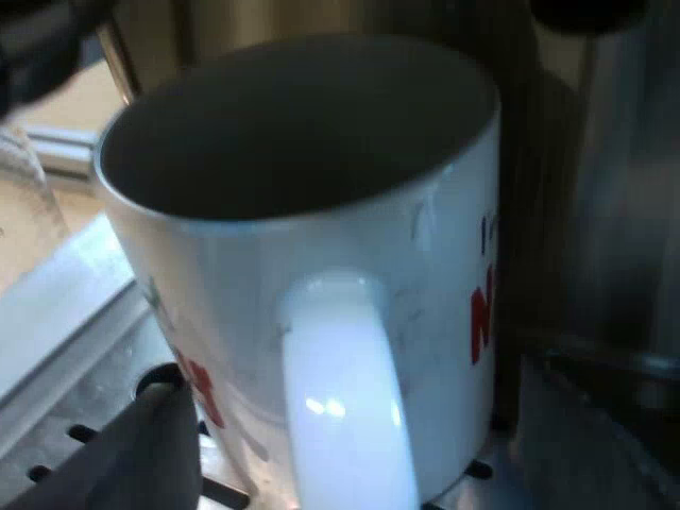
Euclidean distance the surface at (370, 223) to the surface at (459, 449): 0.081 meters
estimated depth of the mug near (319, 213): 0.104 meters
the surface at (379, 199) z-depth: 0.106 meters
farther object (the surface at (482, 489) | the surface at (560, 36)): The surface at (482, 489)
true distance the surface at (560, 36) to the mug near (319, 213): 0.072 meters
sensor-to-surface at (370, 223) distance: 0.106 meters
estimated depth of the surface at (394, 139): 0.170 meters
